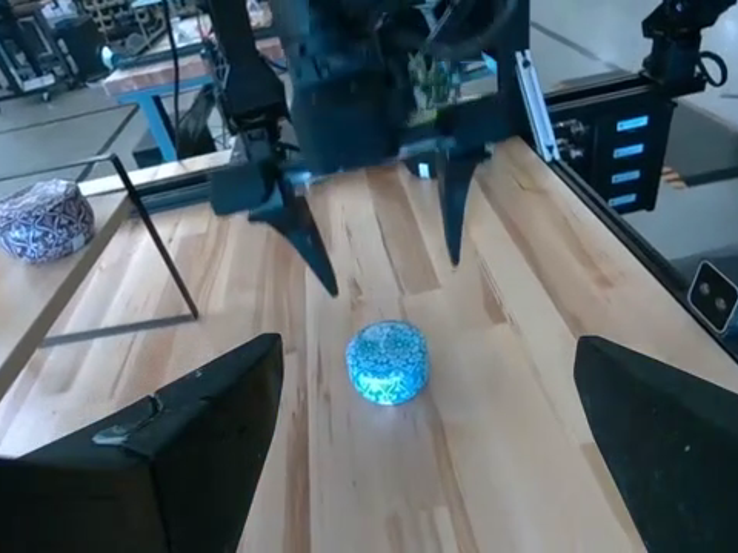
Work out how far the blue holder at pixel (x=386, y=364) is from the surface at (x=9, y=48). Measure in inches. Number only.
234.6
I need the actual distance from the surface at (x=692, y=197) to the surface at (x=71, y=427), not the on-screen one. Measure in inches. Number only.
100.5
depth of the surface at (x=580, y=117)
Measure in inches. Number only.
29.4
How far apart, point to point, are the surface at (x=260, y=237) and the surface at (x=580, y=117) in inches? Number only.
20.1
